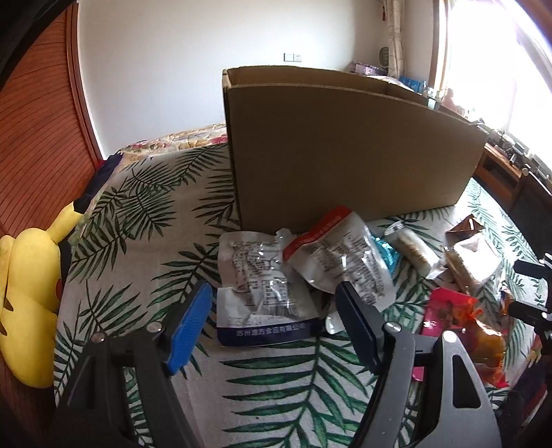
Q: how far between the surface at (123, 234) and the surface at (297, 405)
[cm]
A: approx. 21 cm
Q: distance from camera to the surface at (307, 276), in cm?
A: approx. 13 cm
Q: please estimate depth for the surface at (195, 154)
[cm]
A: approx. 29 cm
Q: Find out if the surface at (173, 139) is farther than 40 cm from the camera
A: yes
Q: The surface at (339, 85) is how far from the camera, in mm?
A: approx. 283 mm
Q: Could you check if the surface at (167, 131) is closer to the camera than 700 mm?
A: no
